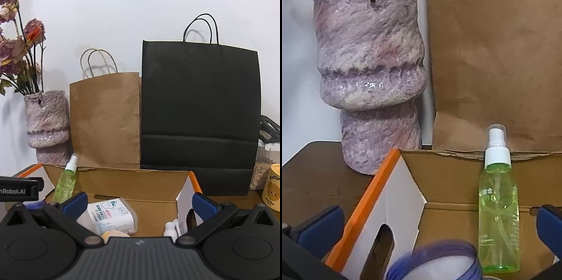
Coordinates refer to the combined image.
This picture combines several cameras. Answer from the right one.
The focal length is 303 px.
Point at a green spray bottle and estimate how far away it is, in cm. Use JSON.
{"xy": [498, 207], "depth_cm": 22.7}
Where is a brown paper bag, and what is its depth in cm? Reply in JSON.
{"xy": [510, 46], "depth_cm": 32.6}
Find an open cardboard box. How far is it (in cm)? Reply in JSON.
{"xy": [560, 183], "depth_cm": 28.0}
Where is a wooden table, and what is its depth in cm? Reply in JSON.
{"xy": [298, 183], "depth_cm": 36.1}
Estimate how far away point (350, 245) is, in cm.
17.3
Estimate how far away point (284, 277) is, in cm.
6.0
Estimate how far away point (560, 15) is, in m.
0.302
